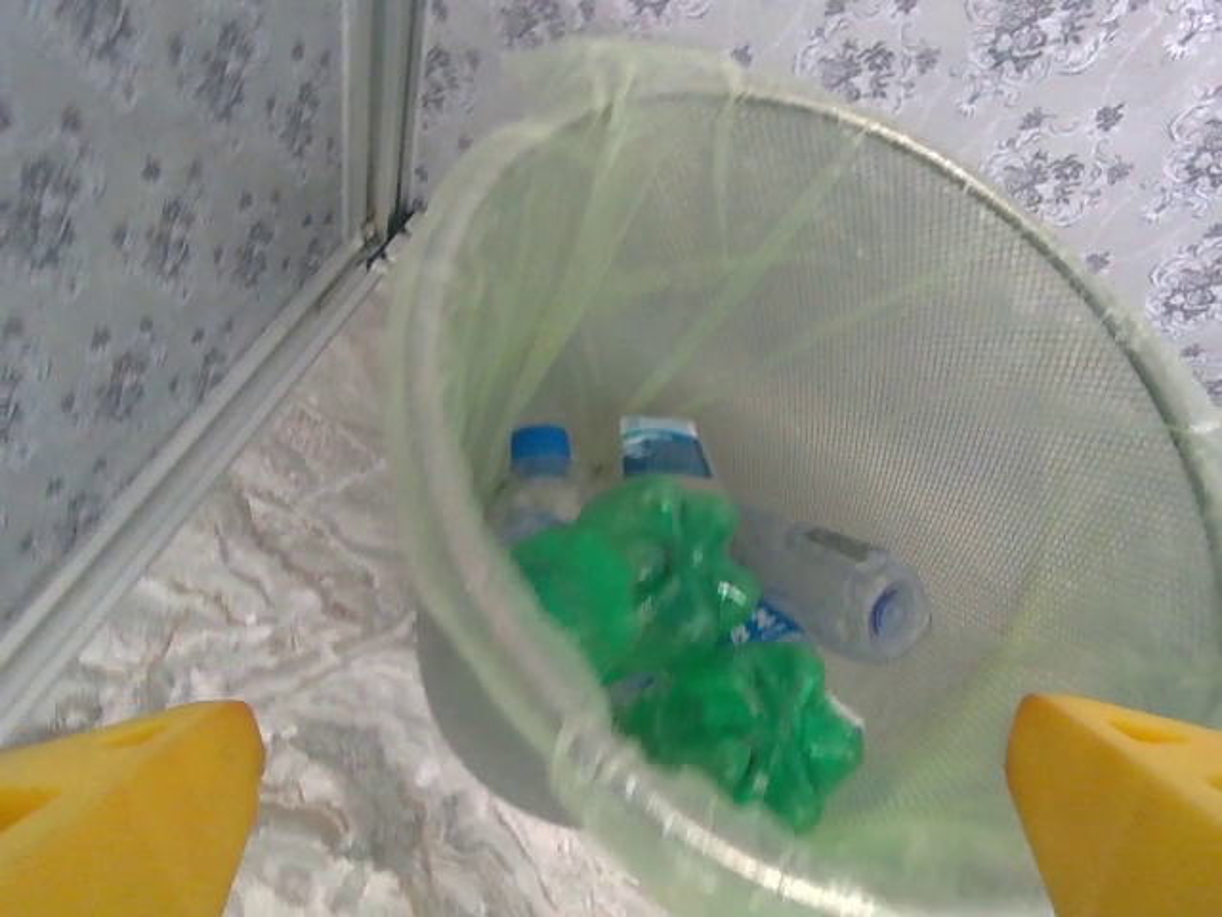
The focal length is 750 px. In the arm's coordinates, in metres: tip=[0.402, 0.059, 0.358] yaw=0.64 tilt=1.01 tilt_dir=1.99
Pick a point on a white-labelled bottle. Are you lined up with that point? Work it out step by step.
White-labelled bottle: pixel (846, 591)
Spot straight below the gripper: (412, 857)
Error right in the image ≈ 0.162 m
Error up in the image ≈ 0.102 m
Image right, in the arm's axes = (cos(yaw), sin(yaw)) = (cos(0.64), sin(0.64)) = (0.802, 0.597)
Image up, in the arm's axes = (-sin(yaw), cos(yaw)) = (-0.597, 0.802)
Move = error right × image right + error up × image up = 0.162 × (0.802, 0.597) + 0.102 × (-0.597, 0.802) = (0.069, 0.179) m
New position = tip + move = (0.402, 0.059) + (0.069, 0.179) = (0.471, 0.238) m
Distance to move = √(0.069² + 0.179²) = 0.192 m
Lined up (within 0.02 m)? 0.192 ≥ 0.02, so no
